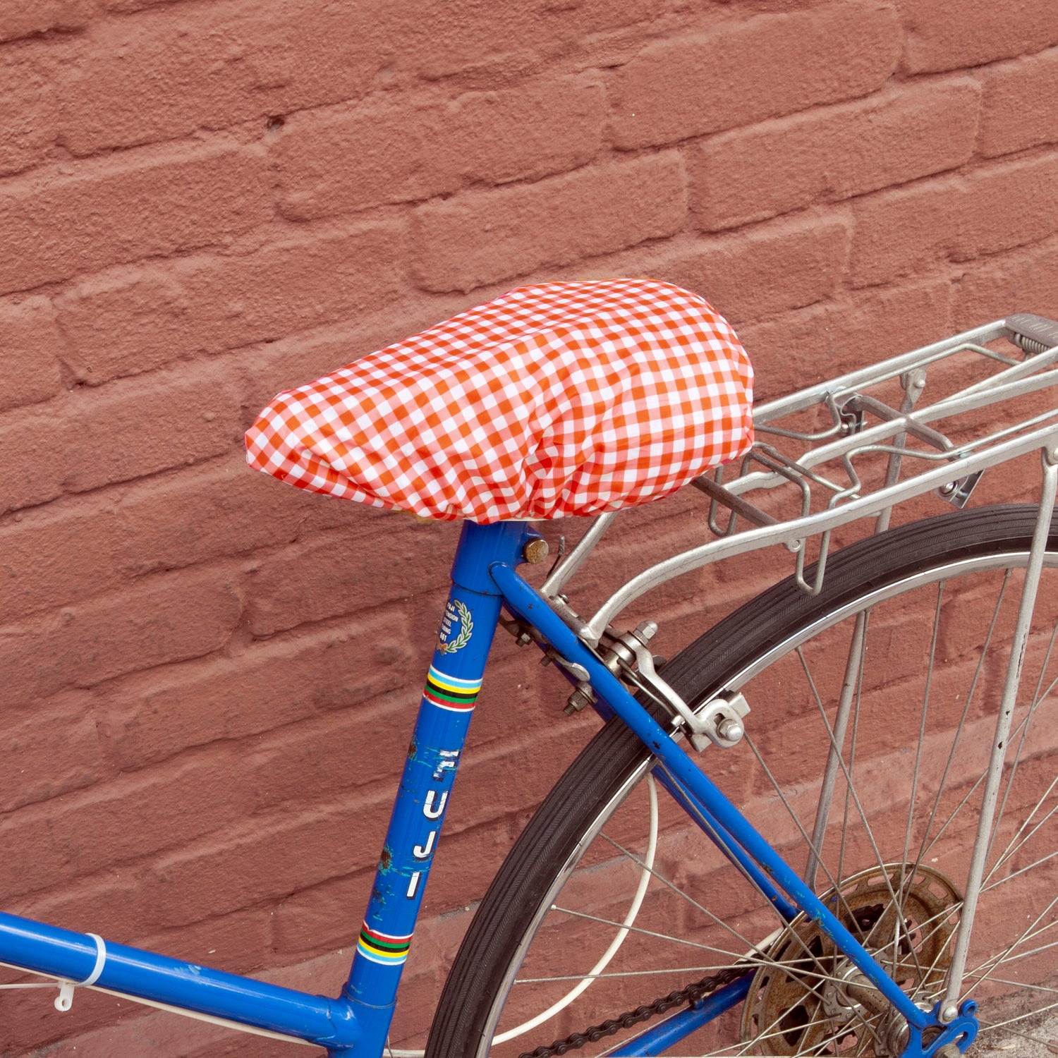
Looking at this picture, how long is the gingham bike seat cover at pixel [522, 406]?
26.7 cm
i need the depth for the seat stay at pixel [698, 787]
113.3 cm
how wide is the blue seat tube at pixel [431, 771], more than 5 cm? Write 1 for yes and 0 for no.
0
